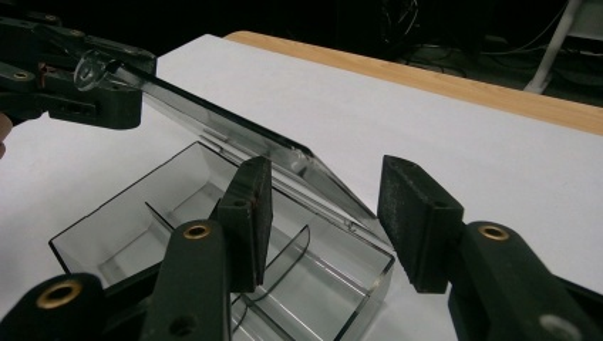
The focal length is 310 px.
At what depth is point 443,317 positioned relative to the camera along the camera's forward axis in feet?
0.582

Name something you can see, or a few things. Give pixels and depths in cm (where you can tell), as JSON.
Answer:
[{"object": "lid", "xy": [215, 117]}, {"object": "box", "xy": [141, 246], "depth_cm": 24.1}]

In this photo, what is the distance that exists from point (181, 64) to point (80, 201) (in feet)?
0.899

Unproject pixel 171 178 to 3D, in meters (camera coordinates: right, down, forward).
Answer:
(-0.105, 0.007, 0.250)

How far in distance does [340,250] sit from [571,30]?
5.093ft

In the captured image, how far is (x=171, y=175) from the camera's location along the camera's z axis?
248 mm

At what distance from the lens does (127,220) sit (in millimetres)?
235

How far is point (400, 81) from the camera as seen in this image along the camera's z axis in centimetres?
39.8

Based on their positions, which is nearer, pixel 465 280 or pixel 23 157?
pixel 465 280

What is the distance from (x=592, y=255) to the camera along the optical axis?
19.1cm

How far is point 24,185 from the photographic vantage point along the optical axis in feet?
1.047

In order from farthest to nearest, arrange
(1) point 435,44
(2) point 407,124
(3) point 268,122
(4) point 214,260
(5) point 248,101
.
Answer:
1. (1) point 435,44
2. (5) point 248,101
3. (3) point 268,122
4. (2) point 407,124
5. (4) point 214,260

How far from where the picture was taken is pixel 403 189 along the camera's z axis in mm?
85

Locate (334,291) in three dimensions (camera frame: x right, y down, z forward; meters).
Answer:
(0.022, 0.077, 0.196)

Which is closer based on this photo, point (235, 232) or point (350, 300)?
point (235, 232)

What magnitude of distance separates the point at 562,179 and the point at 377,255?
6.94 inches

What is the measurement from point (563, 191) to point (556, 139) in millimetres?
62

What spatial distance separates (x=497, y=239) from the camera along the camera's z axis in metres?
0.065
